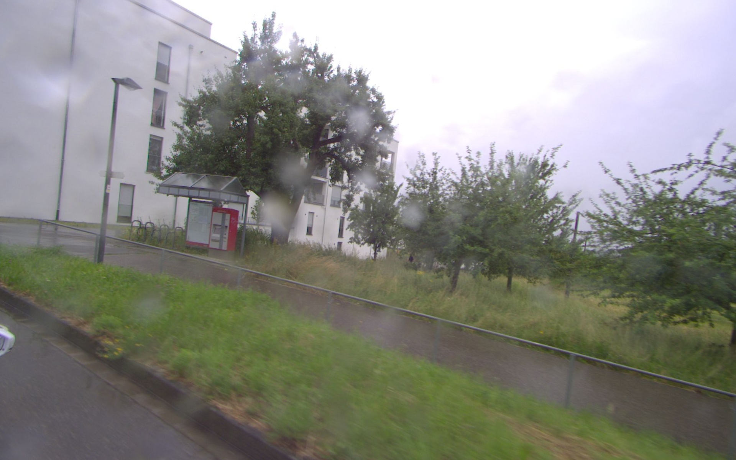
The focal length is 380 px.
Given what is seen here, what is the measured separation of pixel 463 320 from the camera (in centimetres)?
1032

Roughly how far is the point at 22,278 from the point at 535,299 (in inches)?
706

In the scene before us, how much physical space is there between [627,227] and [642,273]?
1628 mm

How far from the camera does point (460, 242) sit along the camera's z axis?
1234 centimetres

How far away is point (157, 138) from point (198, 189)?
15.1 metres

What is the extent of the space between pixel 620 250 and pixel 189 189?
15347mm

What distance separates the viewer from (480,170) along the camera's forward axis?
1434 cm

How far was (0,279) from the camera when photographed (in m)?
5.62

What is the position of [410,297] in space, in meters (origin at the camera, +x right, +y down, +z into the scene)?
(1.25, 1.68, 11.61)

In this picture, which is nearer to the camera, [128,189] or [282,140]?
[282,140]

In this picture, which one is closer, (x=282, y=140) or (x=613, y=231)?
(x=613, y=231)

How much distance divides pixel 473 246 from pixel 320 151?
11931 mm

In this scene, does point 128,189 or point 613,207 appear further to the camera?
point 128,189

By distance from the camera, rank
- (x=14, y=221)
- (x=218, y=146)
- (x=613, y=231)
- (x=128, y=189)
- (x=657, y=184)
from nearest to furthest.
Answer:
(x=613, y=231)
(x=657, y=184)
(x=218, y=146)
(x=14, y=221)
(x=128, y=189)

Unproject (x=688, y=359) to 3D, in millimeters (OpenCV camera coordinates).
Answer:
(8138, 2931, 9655)

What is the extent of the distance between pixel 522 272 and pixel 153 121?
2584cm

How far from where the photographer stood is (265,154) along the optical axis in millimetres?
14734

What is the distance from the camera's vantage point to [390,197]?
26152 millimetres

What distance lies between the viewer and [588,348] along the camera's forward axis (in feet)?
31.9

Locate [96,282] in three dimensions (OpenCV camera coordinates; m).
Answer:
(-4.20, 0.62, 5.80)

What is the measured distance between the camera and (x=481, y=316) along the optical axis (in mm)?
10737

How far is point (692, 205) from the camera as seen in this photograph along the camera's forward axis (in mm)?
11397

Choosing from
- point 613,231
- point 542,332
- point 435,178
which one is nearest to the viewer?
point 542,332
